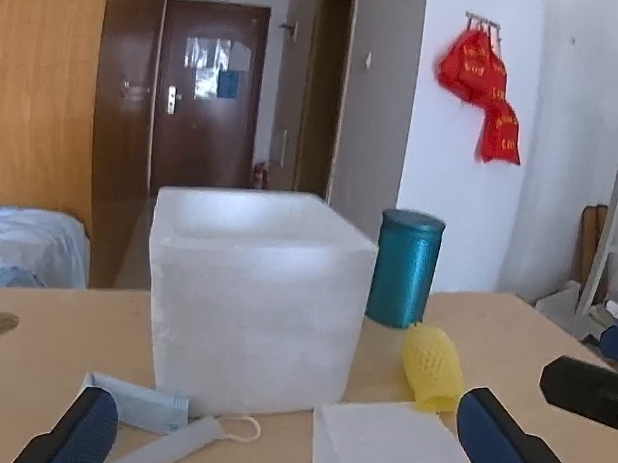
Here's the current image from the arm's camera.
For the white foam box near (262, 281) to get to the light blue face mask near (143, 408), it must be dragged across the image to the left.
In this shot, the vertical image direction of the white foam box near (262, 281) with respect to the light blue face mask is up.
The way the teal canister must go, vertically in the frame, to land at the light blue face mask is down.
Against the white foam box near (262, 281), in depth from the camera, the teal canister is farther.
